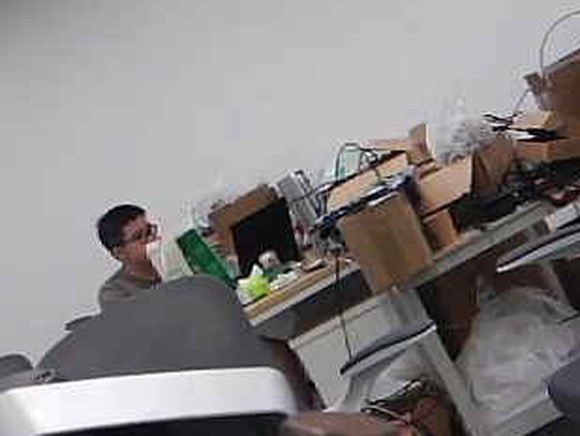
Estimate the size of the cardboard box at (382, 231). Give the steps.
True size ≈ 21.9 cm
Edge pixels: (369, 205), (406, 279)
Size in the image = √((406 − 369)² + (279 − 205)²) = 83 px
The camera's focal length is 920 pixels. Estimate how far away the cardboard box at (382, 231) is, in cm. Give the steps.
Depth = focal length × true size / size in the image = 920 × 21.9 / 83 = 242.7 cm
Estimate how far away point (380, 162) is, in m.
3.23
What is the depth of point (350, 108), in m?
3.65
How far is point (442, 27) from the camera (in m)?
3.63
